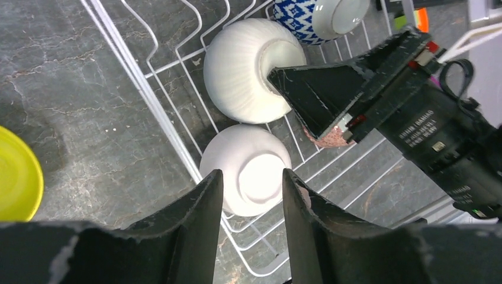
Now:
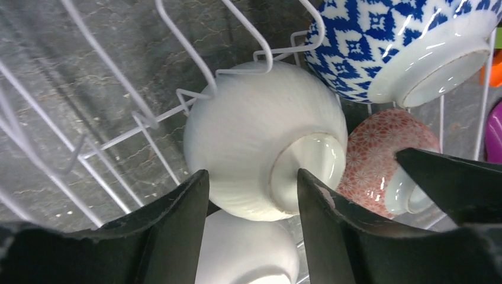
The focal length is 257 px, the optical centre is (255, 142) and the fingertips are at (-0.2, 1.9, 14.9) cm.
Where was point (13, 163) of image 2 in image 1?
[83, 86]
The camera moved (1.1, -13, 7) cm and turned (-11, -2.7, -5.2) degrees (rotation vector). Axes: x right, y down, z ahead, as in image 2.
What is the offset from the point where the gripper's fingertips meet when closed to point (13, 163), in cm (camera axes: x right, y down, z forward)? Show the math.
Match in image 1: (83, 86)
Lens distortion: small
With the camera's turn undone = (83, 86) rotated by (11, 2.7, 5.2) degrees = (97, 18)
Disparity in y = 18 - 163 = -145 px
Pixels from centre = 18 - 142 = -124 px
Depth = (focal length × move down - pixels from centre × move ahead) / disparity = (257 × (-13) - (-124) × 7) / (-145) = (-3341 - (-868)) / (-145) = -2473 / (-145) = 17.1 cm
Right of the camera ≈ -16.3 cm
Down from the camera ≈ 1.4 cm
From the fingertips = (right, down, depth) - fingertips = (-16.3, 1.4, 17.1) - (-0.2, 1.9, 14.9) = (-16.1, -0.5, 2.2) cm
Between the fingers? no
